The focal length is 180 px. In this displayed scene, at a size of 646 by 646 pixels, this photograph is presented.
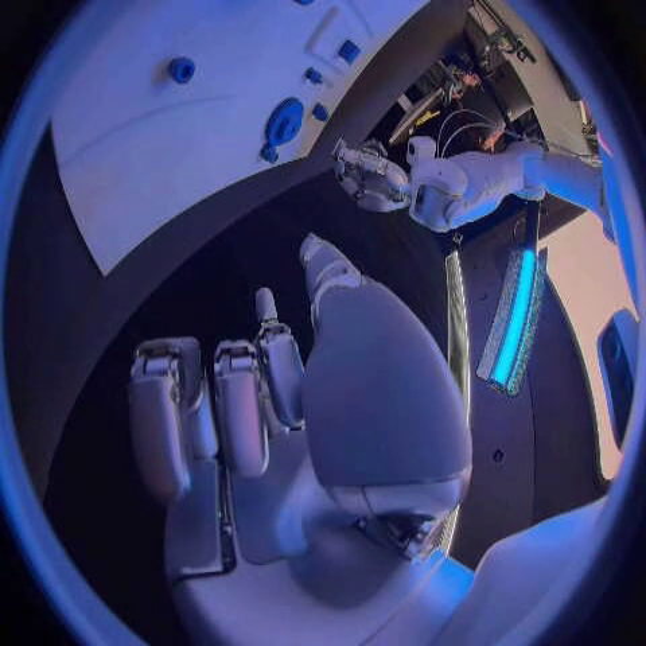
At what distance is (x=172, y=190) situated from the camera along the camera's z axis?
0.13 m

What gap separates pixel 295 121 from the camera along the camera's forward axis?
0.18 m

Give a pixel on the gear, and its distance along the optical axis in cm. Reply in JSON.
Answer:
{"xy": [283, 121], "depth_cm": 17.4}

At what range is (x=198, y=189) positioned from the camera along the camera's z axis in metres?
0.16

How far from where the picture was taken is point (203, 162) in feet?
0.46

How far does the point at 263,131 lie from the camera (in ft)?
0.57

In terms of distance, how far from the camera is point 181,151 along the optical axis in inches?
4.15
